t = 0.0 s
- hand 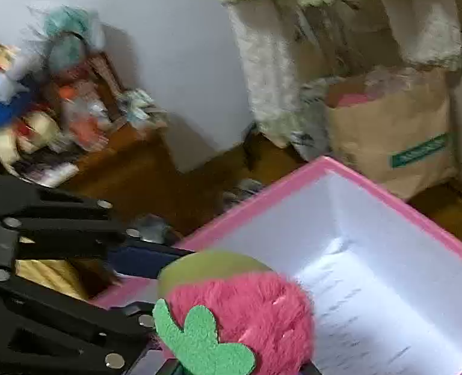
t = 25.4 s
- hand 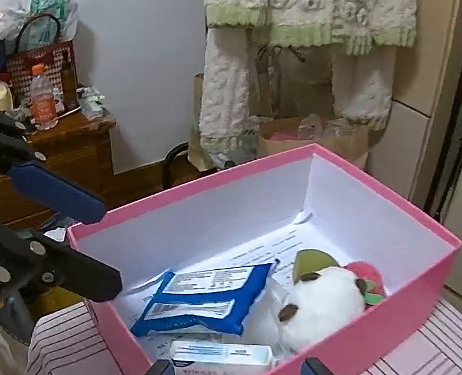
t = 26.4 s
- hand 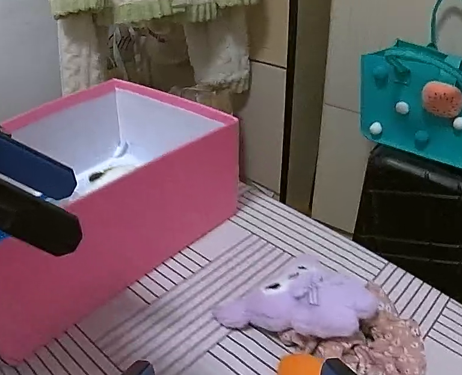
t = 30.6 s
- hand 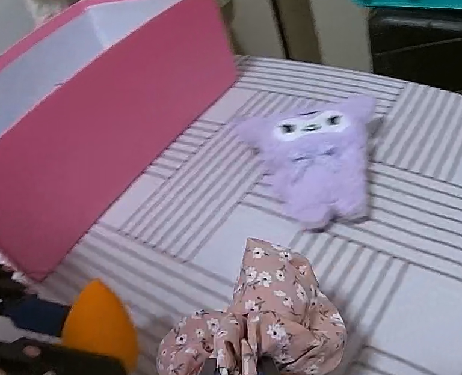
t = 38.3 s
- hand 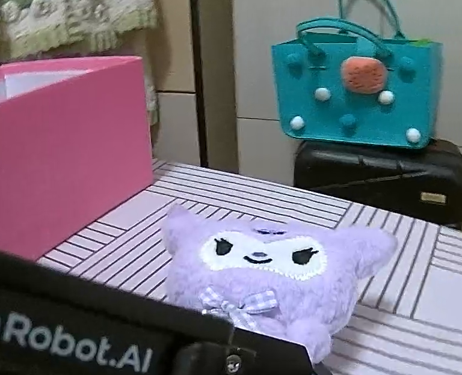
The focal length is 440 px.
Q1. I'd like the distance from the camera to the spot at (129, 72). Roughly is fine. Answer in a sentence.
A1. The depth at the spot at (129, 72) is 33 cm.

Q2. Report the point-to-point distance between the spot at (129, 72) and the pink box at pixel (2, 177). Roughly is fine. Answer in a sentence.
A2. The segment joining the spot at (129, 72) and the pink box at pixel (2, 177) has a length of 13 cm.

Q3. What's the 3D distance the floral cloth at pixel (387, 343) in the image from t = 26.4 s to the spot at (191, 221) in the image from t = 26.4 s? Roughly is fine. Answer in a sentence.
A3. The spot at (191, 221) in the image from t = 26.4 s lies at a distance from the floral cloth at pixel (387, 343) in the image from t = 26.4 s of about 21 cm.

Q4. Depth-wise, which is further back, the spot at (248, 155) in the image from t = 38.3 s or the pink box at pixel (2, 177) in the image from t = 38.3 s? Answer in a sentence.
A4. Of the spot at (248, 155) in the image from t = 38.3 s and the pink box at pixel (2, 177) in the image from t = 38.3 s, the one farther from the camera is the spot at (248, 155) in the image from t = 38.3 s.

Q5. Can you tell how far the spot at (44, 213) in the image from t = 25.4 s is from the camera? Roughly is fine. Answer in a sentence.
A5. Looking through the camera, the spot at (44, 213) in the image from t = 25.4 s is about 116 cm away.

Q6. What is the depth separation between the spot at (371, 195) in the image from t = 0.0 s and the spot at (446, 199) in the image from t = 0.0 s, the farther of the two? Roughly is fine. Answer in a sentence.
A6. The additional distance from the camera to the spot at (446, 199) in the image from t = 0.0 s, beyond the spot at (371, 195) in the image from t = 0.0 s, is 96 cm.

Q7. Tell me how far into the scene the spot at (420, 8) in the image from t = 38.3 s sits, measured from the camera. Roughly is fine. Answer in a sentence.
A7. The spot at (420, 8) in the image from t = 38.3 s lies at roughly 85 cm from the camera.

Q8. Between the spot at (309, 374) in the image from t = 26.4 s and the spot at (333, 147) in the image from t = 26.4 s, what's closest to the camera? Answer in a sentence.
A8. In the depth comparison of the spot at (309, 374) in the image from t = 26.4 s and the spot at (333, 147) in the image from t = 26.4 s, the closer one is the spot at (309, 374) in the image from t = 26.4 s.

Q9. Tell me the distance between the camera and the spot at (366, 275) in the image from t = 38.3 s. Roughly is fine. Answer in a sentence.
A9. The spot at (366, 275) in the image from t = 38.3 s lies at roughly 17 cm from the camera.

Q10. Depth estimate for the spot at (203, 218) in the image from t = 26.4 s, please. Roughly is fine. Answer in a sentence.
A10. The camera is separated from the spot at (203, 218) in the image from t = 26.4 s by 43 cm.

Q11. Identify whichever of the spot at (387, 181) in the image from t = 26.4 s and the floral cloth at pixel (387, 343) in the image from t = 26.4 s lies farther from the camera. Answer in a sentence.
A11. Between the spot at (387, 181) in the image from t = 26.4 s and the floral cloth at pixel (387, 343) in the image from t = 26.4 s, the greater distance from the camera belongs to the spot at (387, 181) in the image from t = 26.4 s.

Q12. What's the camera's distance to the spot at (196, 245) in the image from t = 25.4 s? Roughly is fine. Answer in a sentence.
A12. Measured from the camera, the spot at (196, 245) in the image from t = 25.4 s is 46 cm away.

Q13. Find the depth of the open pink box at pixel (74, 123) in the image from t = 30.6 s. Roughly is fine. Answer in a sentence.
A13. Along the camera's viewing axis, the open pink box at pixel (74, 123) in the image from t = 30.6 s is 31 cm out.

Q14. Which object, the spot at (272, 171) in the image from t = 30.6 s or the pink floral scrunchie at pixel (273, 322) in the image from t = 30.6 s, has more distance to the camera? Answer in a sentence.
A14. Between the spot at (272, 171) in the image from t = 30.6 s and the pink floral scrunchie at pixel (273, 322) in the image from t = 30.6 s, the one lying at greater depth is the spot at (272, 171) in the image from t = 30.6 s.

